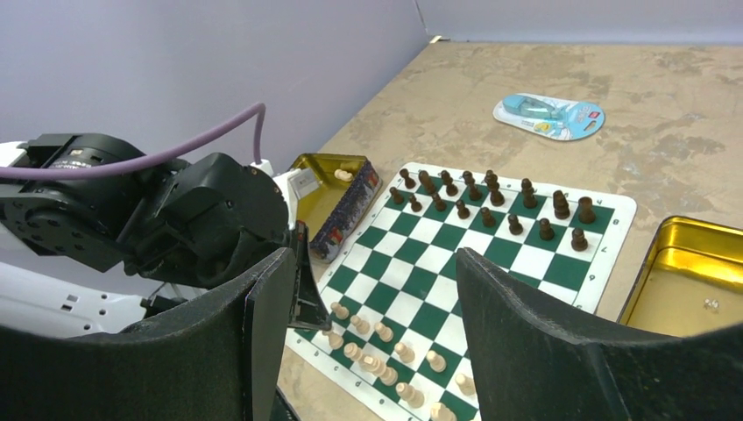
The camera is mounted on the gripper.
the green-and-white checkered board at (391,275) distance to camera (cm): 49.6
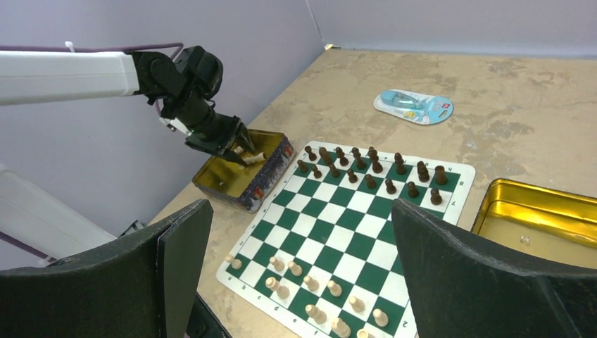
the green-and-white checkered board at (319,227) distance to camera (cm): 50.9
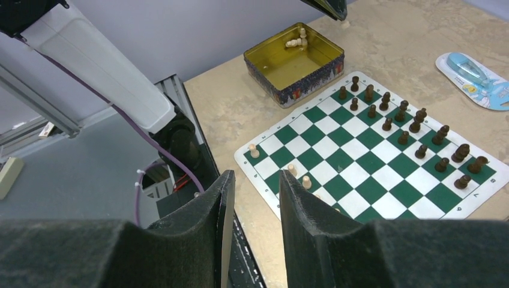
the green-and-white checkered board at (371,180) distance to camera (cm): 43.6
